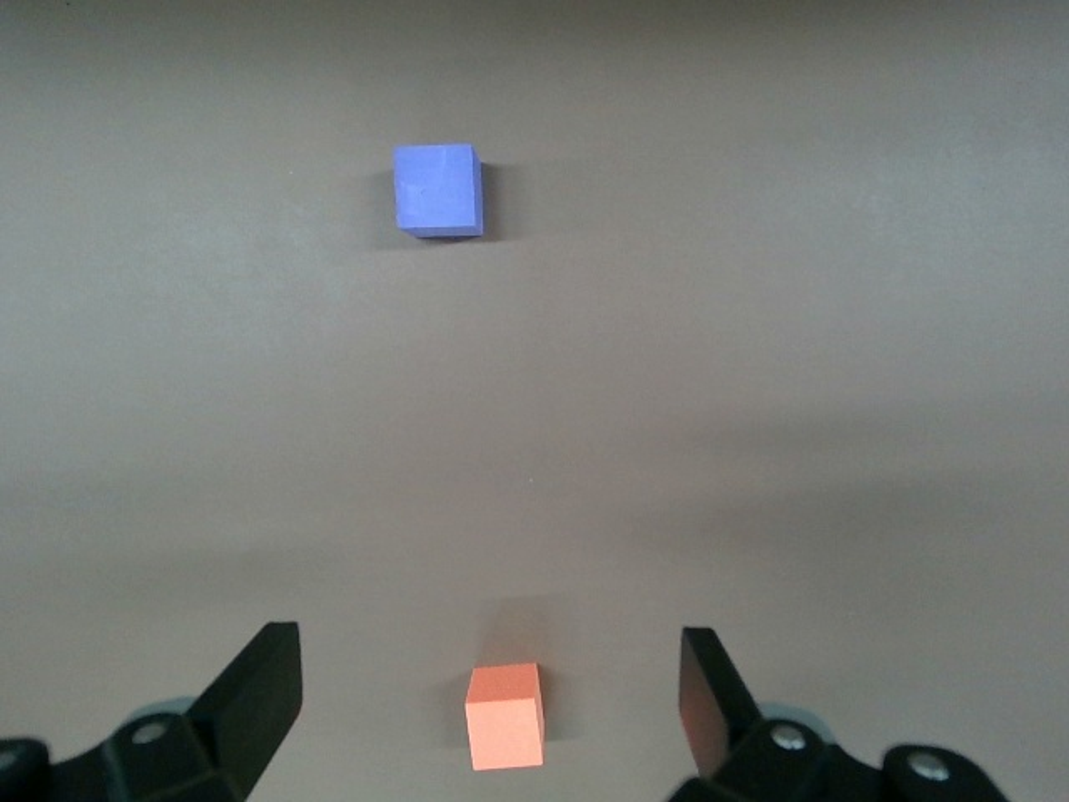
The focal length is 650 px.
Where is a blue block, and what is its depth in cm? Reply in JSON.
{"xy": [436, 176], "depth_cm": 48.3}
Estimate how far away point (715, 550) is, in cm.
58.6
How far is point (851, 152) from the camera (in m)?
0.534
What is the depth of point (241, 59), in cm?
52.9
